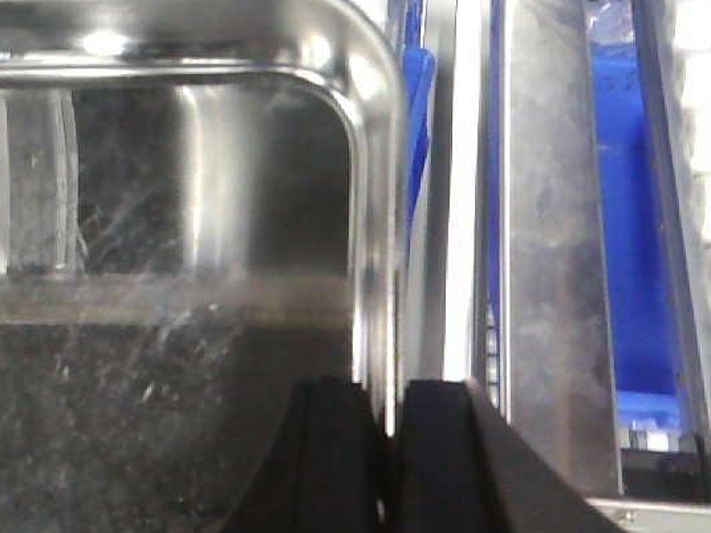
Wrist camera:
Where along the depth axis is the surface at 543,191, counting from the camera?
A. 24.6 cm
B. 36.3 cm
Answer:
A
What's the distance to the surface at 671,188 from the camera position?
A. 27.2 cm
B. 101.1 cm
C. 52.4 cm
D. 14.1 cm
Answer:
A
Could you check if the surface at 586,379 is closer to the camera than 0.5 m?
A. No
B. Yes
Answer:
B
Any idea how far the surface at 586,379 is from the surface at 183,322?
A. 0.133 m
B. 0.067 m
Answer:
A
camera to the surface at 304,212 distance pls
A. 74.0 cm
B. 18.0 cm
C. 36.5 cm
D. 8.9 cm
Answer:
B
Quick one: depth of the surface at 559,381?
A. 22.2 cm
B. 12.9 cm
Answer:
A
